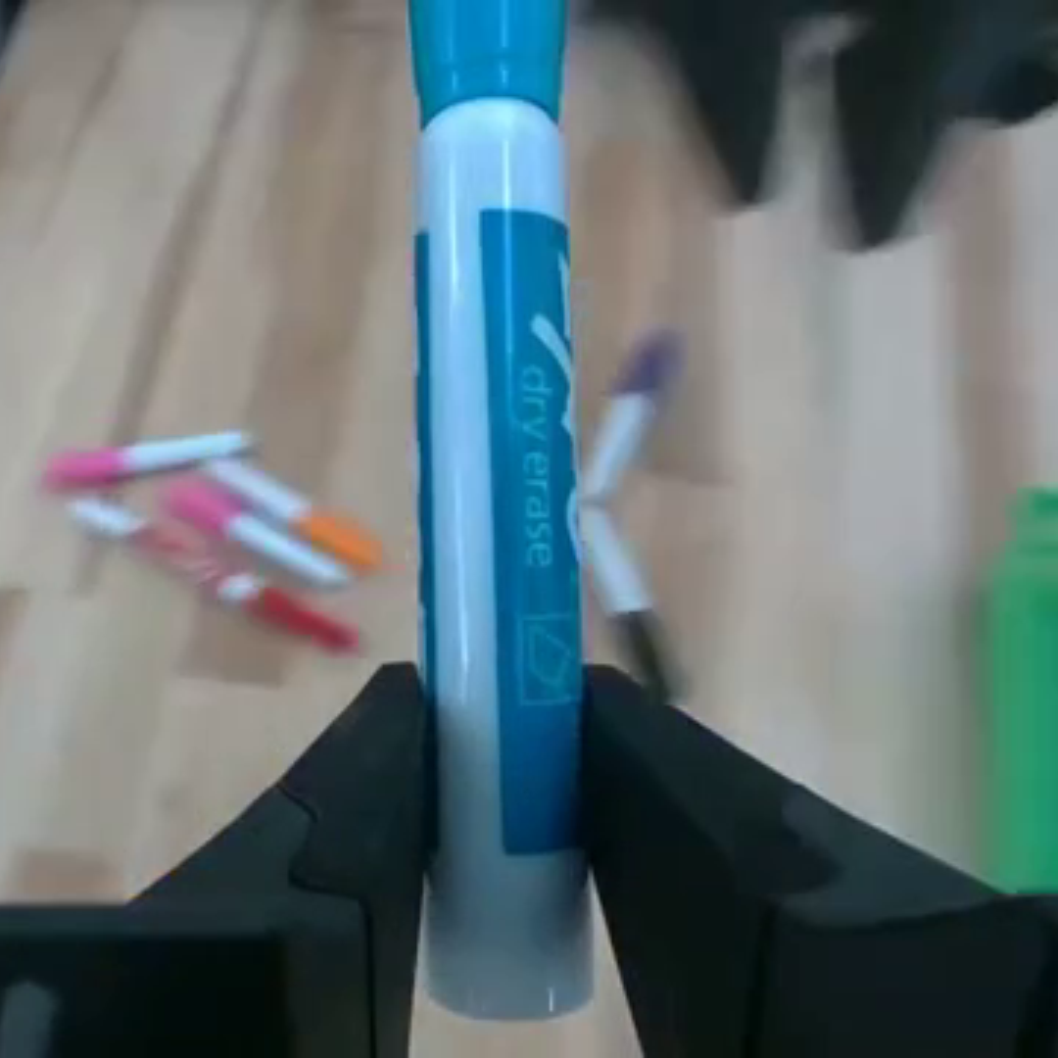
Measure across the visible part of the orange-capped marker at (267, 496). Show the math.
True span ≈ 8.7 cm
Opposite edges: (206, 462), (380, 560)
Apparent span = √((380 − 206)² + (560 − 462)²) = 200 px
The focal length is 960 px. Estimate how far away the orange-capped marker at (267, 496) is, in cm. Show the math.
Distance = focal length × true span ÷ apparent span = 960 × 8.7 ÷ 200 = 41.8 cm
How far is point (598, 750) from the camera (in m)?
0.09
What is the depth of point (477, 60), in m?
0.10
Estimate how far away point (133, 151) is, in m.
0.49
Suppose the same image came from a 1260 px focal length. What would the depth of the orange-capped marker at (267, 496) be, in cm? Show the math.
Distance = focal length × true span ÷ apparent span = 1260 × 8.7 ÷ 200 = 54.8 cm
